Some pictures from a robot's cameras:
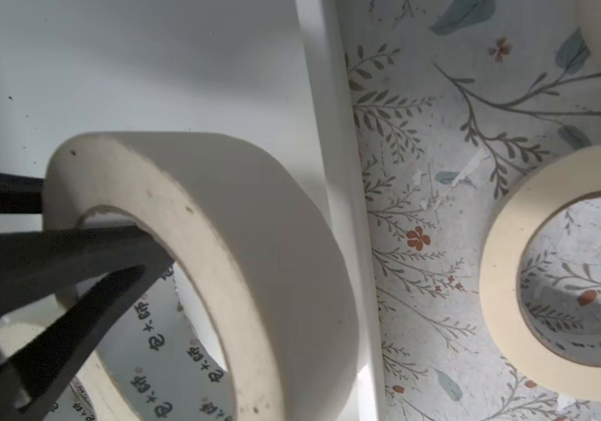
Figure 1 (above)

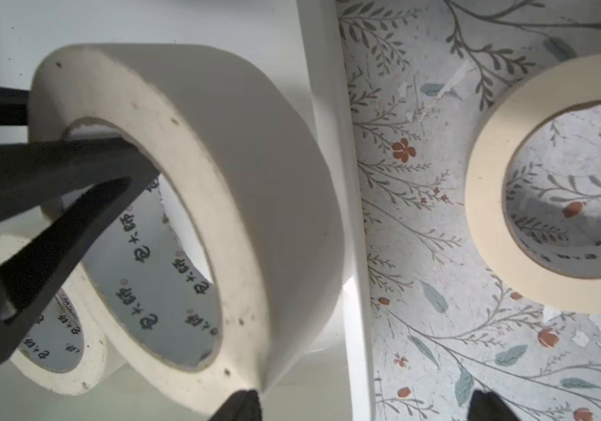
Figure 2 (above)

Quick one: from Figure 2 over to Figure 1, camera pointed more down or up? up
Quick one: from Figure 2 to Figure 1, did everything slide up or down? down
